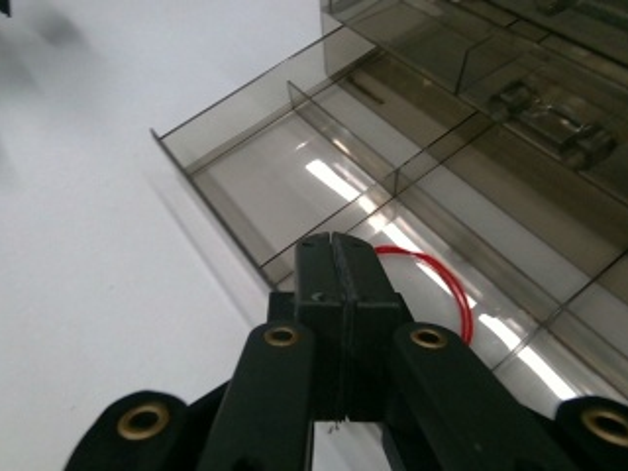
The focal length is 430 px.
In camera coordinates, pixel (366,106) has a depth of 209 mm.
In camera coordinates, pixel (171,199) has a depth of 192 mm.
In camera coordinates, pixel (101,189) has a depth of 200 mm.
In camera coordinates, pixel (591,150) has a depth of 118 mm.
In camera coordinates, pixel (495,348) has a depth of 145 mm.
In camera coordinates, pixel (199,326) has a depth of 159 mm.
